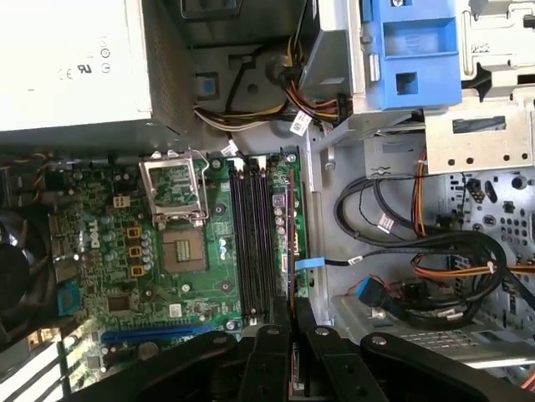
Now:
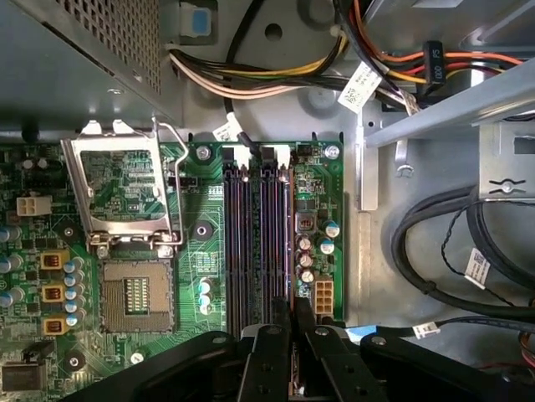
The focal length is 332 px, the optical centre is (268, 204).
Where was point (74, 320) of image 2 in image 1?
[149, 266]
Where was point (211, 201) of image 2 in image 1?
[223, 192]
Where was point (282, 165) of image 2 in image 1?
[262, 168]
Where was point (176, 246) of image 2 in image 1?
[205, 219]
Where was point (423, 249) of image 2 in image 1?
[353, 213]
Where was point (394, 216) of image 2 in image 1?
[334, 193]
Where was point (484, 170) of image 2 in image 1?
[368, 163]
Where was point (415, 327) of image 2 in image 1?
[350, 260]
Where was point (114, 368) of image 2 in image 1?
[172, 296]
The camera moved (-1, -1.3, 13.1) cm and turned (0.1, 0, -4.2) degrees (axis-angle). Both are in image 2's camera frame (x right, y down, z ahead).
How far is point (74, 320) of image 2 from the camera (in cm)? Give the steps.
In image 1: (149, 266)
Lens distortion: small
Corrected for the turn = (149, 266) rotated by (-0.1, 0, 4.2) degrees = (145, 258)
Disparity in x = 145 - 74 = 71 px
Pixels from centre = 145 - 268 = -123 px
Depth = (focal length · move right - pixels from centre · move ahead) / disparity = (332 · (-1) - (-123) · 13.1) / 71 = (-332 - (-1611.3)) / 71 = 1279.3 / 71 = 18.0 cm
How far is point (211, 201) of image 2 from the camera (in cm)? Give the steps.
In image 1: (223, 192)
Lens distortion: small
Corrected for the turn = (223, 192) rotated by (-0.1, 0, 4.2) degrees = (224, 189)
Disparity in x = 224 - 211 = 13 px
Pixels from centre = 224 - 268 = -44 px
Depth = (focal length · move right - pixels from centre · move ahead) / disparity = (332 · (-1) - (-44) · 13.1) / 13 = (-332 - (-576.4)) / 13 = 244.4 / 13 = 18.8 cm
